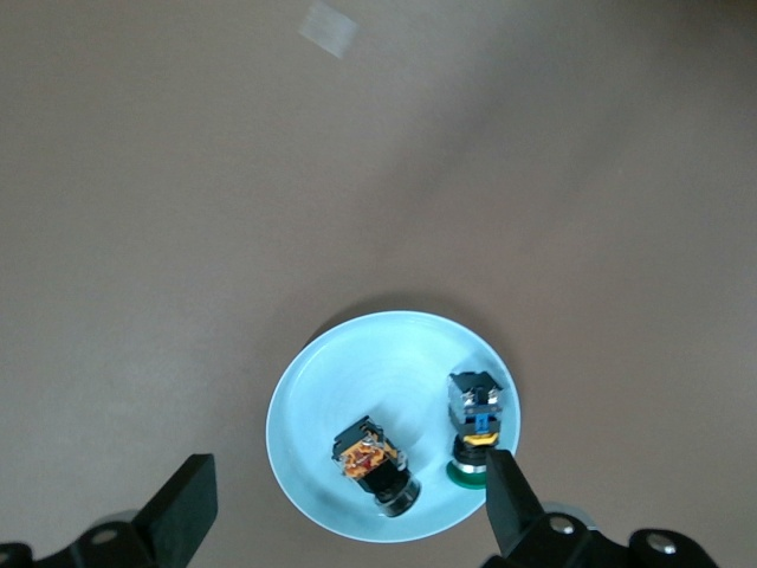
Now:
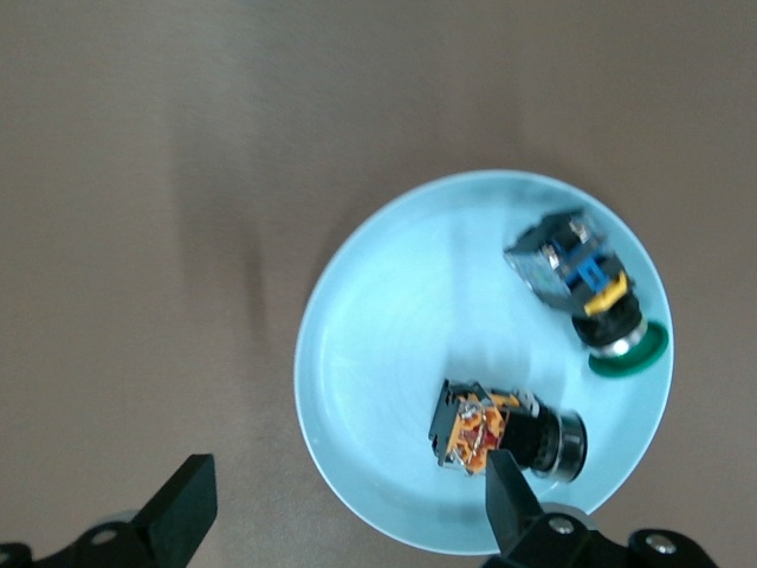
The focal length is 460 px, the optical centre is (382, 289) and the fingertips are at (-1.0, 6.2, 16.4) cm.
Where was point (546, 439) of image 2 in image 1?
[395, 486]
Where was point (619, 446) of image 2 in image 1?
[430, 518]
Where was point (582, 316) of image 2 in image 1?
[461, 439]
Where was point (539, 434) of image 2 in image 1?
[393, 481]
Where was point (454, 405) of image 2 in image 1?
[363, 433]
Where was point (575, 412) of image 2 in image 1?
[420, 484]
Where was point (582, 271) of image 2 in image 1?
[478, 417]
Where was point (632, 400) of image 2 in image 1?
[454, 500]
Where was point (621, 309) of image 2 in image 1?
[482, 450]
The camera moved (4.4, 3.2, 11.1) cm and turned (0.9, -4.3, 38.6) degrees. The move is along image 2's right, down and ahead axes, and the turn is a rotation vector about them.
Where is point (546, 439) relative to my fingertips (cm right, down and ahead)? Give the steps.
Same point in image 1: (395, 486)
Lens distortion: small
With the camera's turn undone = (395, 486) rotated by (-0.9, 4.3, -38.6) degrees = (553, 433)
Disparity in x = 553 - 546 = 7 px, too small to triangulate
Estimated depth ~ 20.9 cm
Right of the camera = (x - centre x) * depth / focal length = (546 - 382) * 20.9 / 460 = 7.5 cm
Down from the camera = (y - centre y) * depth / focal length = (439 - 289) * 20.9 / 460 = 6.8 cm
Offset = (right, down, depth) - fingertips = (7.5, 6.8, 20.9) - (-1.0, 6.2, 16.4) = (8.5, 0.6, 4.5) cm
If I closed now, would that point be between the fingertips? no
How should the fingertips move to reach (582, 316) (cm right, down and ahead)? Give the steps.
Same point in image 1: (461, 439)
Lens distortion: small
With the camera's turn undone = (461, 439) rotated by (-0.9, 4.3, -38.6) degrees = (576, 354)
Disparity in y = 354 - 316 = 38 px
Pixels from centre = 354 - 289 = 65 px
Depth = (focal length * move down - pixels from centre * move ahead) / disparity = (460 * 3.2 - 65 * 11.1) / 38 = (1472 - 721.5) / 38 = 750.5 / 38 = 19.8 cm
Right of the camera = (x - centre x) * depth / focal length = (582 - 382) * 19.8 / 460 = 8.6 cm
Down from the camera = (y - centre y) * depth / focal length = (316 - 289) * 19.8 / 460 = 1.2 cm
Offset = (right, down, depth) - fingertips = (8.6, 1.2, 19.8) - (-1.0, 6.2, 16.4) = (9.6, -5.0, 3.4) cm
If I closed now, would that point be between the fingertips? no
